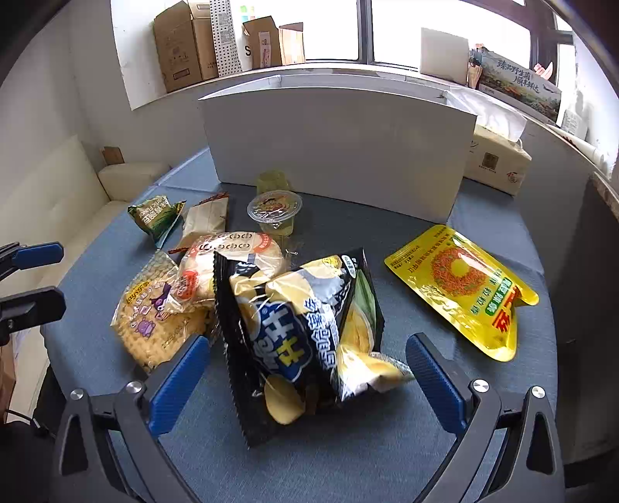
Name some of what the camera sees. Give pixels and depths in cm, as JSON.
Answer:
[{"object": "black chip bag", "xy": [301, 329], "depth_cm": 10.5}]

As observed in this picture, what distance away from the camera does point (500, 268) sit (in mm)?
146

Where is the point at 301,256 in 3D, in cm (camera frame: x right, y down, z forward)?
(-0.3, -0.9, 19.9)

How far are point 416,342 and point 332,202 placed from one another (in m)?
0.182

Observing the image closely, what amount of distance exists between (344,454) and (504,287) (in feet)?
0.520

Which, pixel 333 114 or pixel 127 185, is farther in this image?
pixel 127 185

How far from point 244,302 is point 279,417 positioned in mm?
62

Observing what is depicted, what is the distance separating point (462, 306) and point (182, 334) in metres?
0.197

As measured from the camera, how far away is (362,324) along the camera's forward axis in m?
0.131

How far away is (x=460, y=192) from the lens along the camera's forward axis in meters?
0.254

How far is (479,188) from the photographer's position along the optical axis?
263mm

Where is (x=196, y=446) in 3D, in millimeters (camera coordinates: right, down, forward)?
(-67, 111, 105)

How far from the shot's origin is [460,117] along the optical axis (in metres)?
0.130

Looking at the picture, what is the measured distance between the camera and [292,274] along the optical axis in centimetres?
12.2

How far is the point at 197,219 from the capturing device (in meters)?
0.215

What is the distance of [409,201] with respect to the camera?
21.3cm

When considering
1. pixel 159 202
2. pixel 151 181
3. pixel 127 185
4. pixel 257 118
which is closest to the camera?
pixel 257 118

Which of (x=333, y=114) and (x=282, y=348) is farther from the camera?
(x=333, y=114)
